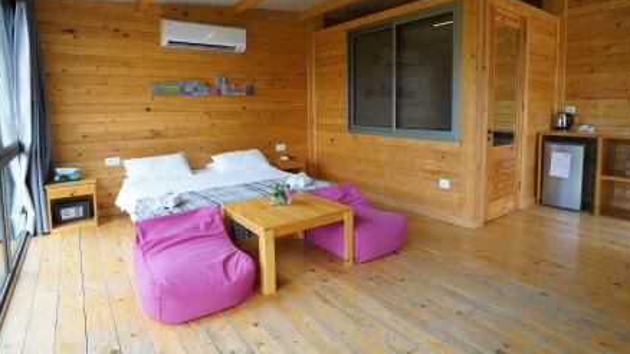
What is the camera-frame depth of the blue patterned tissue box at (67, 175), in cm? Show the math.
Edges: (52, 174), (81, 174)
Physical size across the view: about 30.0 cm
Size in pixels = 81 - 52 = 29 px
Focal length: about 390 px
Depth = focal length * physical size / size in pixels = 390 * 30.0 / 29 = 403.4 cm
